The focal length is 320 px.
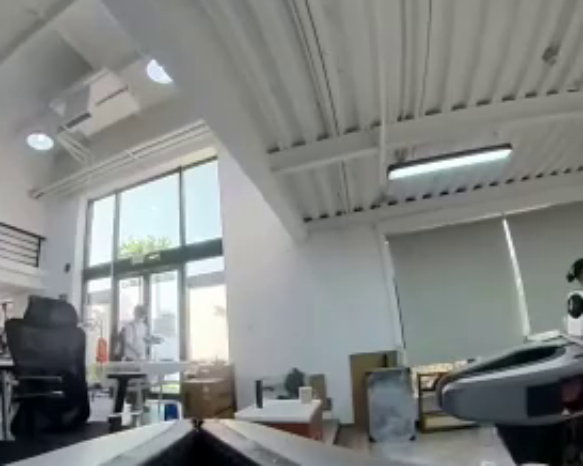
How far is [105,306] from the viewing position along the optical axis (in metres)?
5.10

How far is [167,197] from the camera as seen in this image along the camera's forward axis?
219.66 inches

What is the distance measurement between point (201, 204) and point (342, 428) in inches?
159.81

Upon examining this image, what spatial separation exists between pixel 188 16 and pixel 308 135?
5.254 feet

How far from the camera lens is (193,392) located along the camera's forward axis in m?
3.65

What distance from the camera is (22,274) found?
4.66 meters

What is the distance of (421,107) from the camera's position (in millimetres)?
2763

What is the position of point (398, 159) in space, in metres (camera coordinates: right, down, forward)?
(1.129, -0.767, 3.480)

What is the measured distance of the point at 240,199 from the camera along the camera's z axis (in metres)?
5.10

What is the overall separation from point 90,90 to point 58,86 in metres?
1.22

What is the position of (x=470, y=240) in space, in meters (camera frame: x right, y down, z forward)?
(2.554, 0.070, 4.607)

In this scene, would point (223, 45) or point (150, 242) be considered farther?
point (150, 242)

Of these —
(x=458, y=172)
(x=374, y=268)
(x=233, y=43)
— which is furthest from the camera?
(x=374, y=268)

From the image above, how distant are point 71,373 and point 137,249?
434.9 centimetres

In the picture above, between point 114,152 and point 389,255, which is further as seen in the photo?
point 114,152

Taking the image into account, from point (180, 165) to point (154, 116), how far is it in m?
1.05

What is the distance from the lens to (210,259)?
5.09 metres

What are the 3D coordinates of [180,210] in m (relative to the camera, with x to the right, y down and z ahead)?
(-1.922, -0.424, 5.447)

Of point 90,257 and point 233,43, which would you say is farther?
point 90,257

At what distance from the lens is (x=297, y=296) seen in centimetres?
458.7

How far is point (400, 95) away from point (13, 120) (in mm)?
6814

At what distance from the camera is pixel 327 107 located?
262.1 centimetres

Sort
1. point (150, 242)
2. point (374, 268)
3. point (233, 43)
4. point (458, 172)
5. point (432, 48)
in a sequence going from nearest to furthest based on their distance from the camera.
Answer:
1. point (233, 43)
2. point (432, 48)
3. point (458, 172)
4. point (374, 268)
5. point (150, 242)
